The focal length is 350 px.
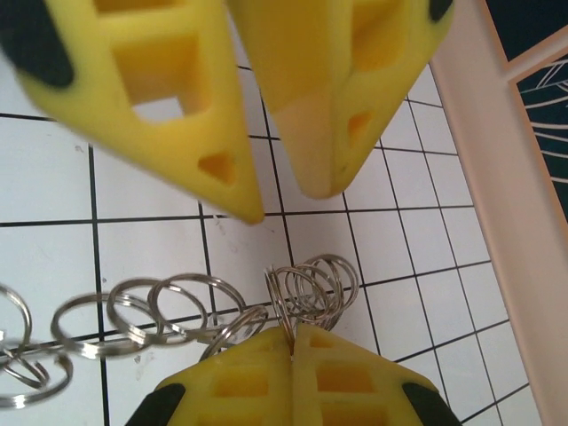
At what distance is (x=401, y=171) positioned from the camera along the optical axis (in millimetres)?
553

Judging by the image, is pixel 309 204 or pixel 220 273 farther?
pixel 309 204

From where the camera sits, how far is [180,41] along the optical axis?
45 millimetres

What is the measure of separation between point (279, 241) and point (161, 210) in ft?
0.44

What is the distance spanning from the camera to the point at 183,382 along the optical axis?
0.212ft

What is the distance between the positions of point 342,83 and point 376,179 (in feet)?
1.58

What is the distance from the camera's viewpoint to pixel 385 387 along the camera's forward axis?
0.06m

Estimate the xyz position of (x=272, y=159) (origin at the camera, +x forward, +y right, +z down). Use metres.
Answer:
(0.435, -0.015, -0.071)

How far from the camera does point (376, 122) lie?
0.06m

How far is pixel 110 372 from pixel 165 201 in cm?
16.0

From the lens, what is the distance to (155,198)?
34.9 cm

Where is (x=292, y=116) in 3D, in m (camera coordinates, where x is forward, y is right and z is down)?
(0.072, 0.002, -0.021)

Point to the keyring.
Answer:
[311, 282]

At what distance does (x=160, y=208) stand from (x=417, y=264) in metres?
0.36

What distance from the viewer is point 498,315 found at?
570 millimetres

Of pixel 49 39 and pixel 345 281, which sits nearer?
pixel 49 39

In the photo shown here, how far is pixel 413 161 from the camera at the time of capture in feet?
1.89

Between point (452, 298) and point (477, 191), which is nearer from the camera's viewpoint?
point (452, 298)
